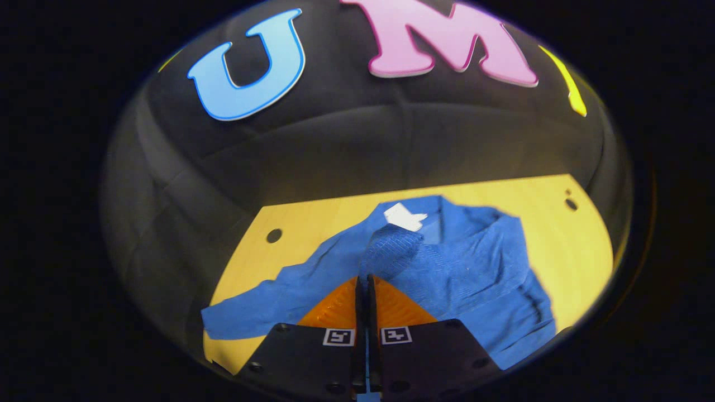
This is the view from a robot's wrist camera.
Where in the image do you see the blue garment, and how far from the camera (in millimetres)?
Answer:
[480, 279], 225 mm
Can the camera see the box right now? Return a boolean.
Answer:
False
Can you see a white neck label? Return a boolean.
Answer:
True
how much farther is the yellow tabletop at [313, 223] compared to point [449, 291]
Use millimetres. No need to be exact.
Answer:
About 242 mm.
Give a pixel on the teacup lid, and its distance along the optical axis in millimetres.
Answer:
I don't see any teacup lid in this image.
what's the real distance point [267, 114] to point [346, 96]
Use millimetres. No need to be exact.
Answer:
They're about 176 mm apart.
